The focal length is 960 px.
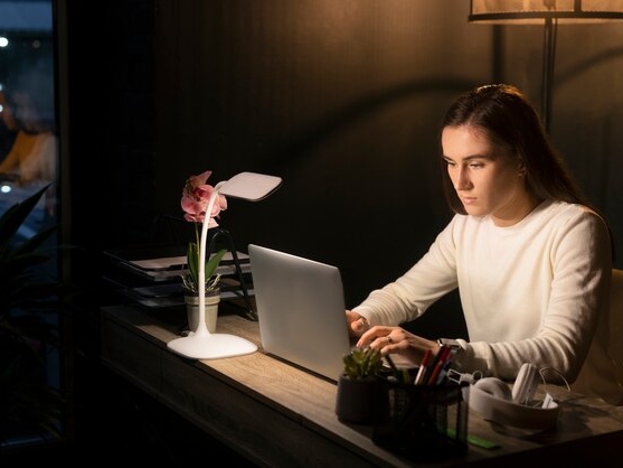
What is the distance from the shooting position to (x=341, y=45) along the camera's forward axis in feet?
10.6

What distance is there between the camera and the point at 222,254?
2431 mm

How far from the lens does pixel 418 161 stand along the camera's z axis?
344cm

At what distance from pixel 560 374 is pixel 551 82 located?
62.1 inches

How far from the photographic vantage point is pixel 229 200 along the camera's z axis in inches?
121

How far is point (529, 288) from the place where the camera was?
7.56 ft

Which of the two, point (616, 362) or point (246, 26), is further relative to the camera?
point (246, 26)

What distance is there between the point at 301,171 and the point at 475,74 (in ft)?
2.64

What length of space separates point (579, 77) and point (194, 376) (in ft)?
6.58

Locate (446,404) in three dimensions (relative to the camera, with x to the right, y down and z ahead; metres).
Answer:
(0.22, 0.28, 1.57)

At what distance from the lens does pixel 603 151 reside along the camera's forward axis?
11.2 feet

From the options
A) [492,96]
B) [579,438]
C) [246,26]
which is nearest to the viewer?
[579,438]

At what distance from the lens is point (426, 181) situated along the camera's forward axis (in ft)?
11.4

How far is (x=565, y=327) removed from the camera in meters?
2.03

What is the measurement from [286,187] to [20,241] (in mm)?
988

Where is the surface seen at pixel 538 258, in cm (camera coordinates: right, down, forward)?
(54, 6, 227)

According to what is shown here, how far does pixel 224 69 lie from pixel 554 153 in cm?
118

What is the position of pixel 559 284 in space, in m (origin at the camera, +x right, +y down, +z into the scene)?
(0.54, 0.11, 2.10)

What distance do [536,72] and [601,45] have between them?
0.26m

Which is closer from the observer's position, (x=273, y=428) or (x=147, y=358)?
(x=273, y=428)

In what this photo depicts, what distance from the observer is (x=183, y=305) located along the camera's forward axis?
252cm

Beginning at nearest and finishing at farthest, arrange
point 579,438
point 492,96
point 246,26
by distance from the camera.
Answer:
1. point 579,438
2. point 492,96
3. point 246,26
